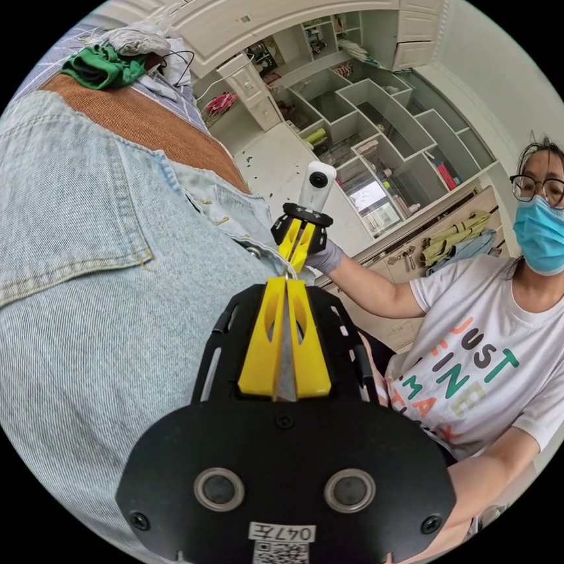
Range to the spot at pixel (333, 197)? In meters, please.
Depth: 1.632m.
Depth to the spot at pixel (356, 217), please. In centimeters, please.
160.9cm or so.
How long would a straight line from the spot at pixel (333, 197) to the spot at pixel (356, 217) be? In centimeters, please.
Somewhere around 29.6cm.
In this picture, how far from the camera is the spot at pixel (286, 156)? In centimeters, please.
It's 169.9cm away.
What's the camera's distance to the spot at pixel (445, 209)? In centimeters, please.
Its depth is about 135.6cm.
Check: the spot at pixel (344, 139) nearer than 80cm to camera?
No
